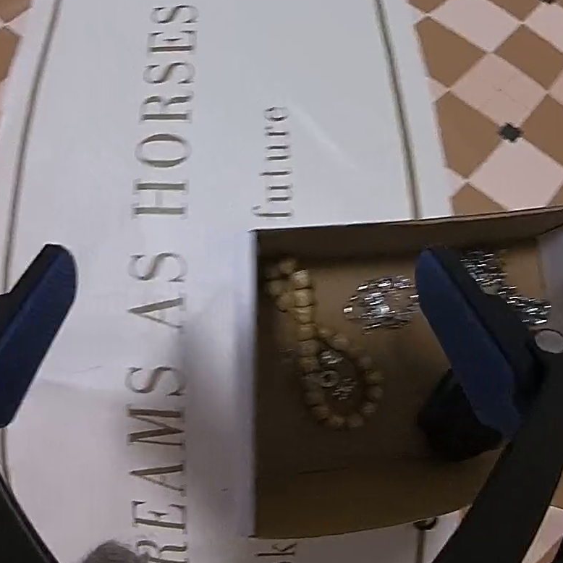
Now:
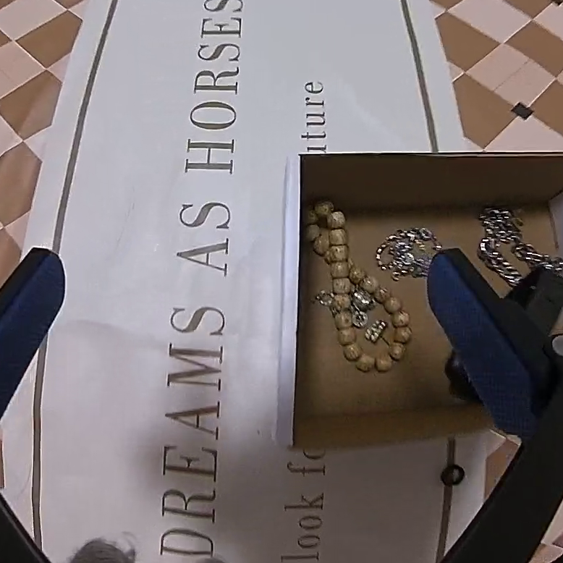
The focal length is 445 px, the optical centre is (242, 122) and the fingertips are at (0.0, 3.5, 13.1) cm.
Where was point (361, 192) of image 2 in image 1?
[329, 246]
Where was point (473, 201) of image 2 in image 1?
[454, 245]
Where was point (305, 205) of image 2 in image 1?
[265, 265]
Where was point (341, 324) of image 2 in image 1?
[307, 386]
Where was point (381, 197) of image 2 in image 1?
[352, 248]
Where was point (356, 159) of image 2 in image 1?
[320, 228]
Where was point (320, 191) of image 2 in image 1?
[283, 247]
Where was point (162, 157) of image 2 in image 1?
[108, 200]
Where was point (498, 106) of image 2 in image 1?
[484, 127]
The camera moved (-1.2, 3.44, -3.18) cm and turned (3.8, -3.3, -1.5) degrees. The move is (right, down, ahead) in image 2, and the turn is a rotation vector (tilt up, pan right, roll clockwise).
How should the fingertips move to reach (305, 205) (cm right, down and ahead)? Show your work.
Same point in image 1: (265, 265)
Lens distortion: small
Without the rotation = (265, 265) rotated by (-3.8, 3.3, 1.5) degrees = (287, 300)
Shift in y = 300 - 205 = 95 px
Pixels from centre = 300 - 122 = 178 px
Depth = (focal length · move down - pixels from centre · move ahead) / shift = (445 · 3.44 - 178 · (-3.18)) / 95 = (1530.8 - (-566.04)) / 95 = 2096.84 / 95 = 22.1 cm
Right of the camera = (x - centre x) · depth / focal length = (305 - 242) · 22.1 / 445 = 3.1 cm
Down from the camera = (y - centre y) · depth / focal length = (205 - 122) · 22.1 / 445 = 4.1 cm
From the fingertips = (right, down, depth) - fingertips = (3.1, 4.1, 22.1) - (0.0, 3.5, 13.1) = (3.1, 0.6, 9.0) cm
Between the fingers? no
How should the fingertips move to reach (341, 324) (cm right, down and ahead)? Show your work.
Same point in image 1: (307, 386)
Lens distortion: too large to triangulate
Estimated depth ≈ 19.8 cm
Right of the camera ≈ 4.8 cm
Down from the camera ≈ 9.9 cm
From the fingertips = (right, down, depth) - fingertips = (4.8, 9.9, 19.8) - (0.0, 3.5, 13.1) = (4.8, 6.4, 6.7) cm
Between the fingers? no
